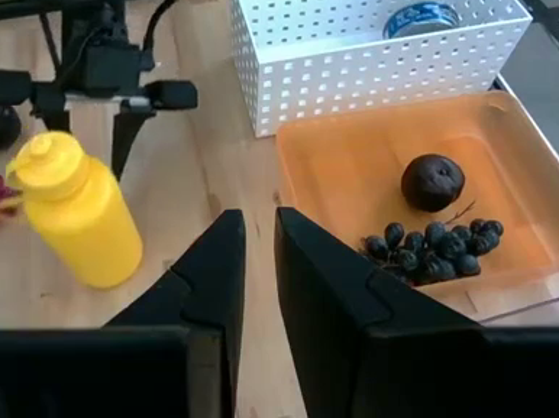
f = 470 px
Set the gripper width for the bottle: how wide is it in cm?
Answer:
7.0 cm
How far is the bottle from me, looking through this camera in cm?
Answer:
34.3 cm
